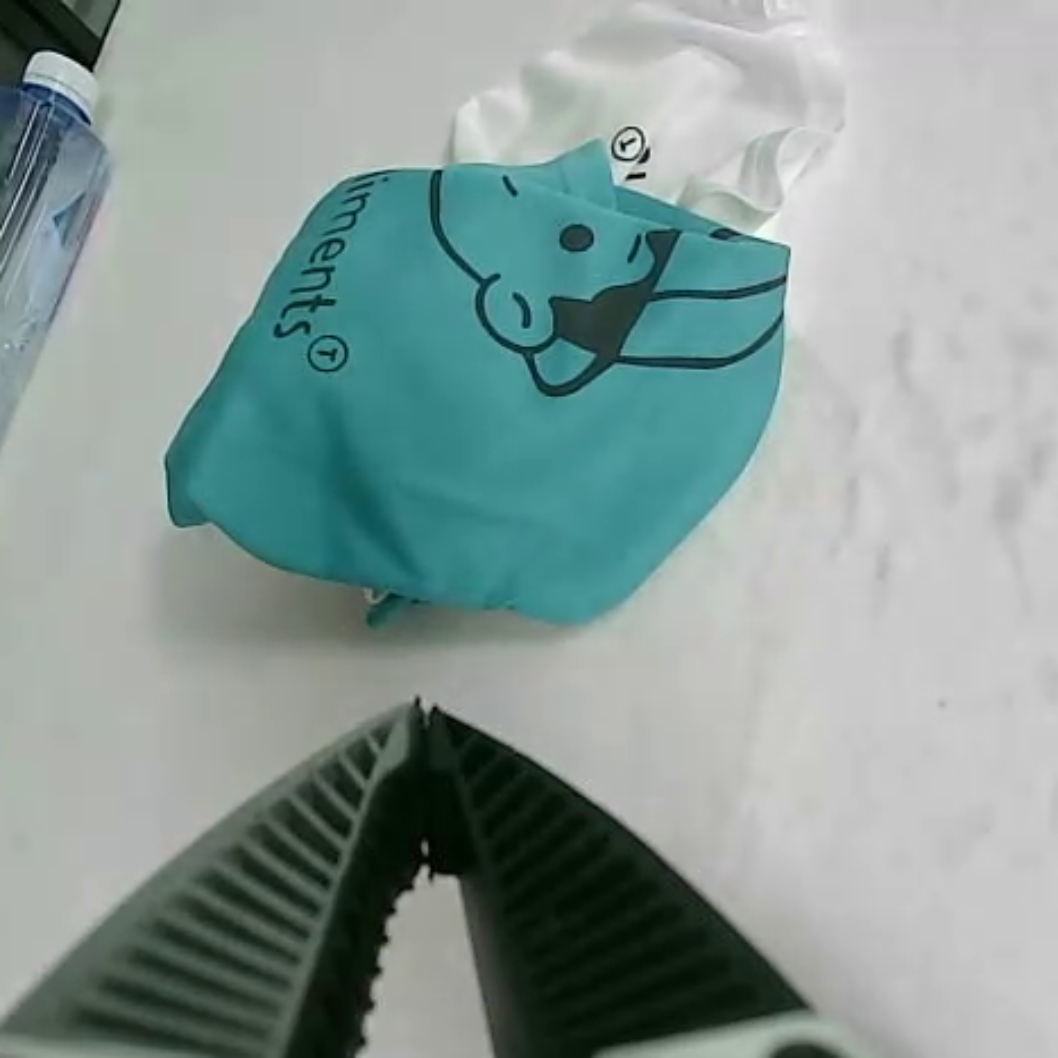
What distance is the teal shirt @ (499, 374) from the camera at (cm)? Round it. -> about 30cm
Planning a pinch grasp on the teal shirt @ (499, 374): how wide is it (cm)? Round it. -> about 16cm
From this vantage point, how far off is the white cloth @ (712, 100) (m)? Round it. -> about 0.34m
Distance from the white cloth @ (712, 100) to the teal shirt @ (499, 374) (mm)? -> about 130mm
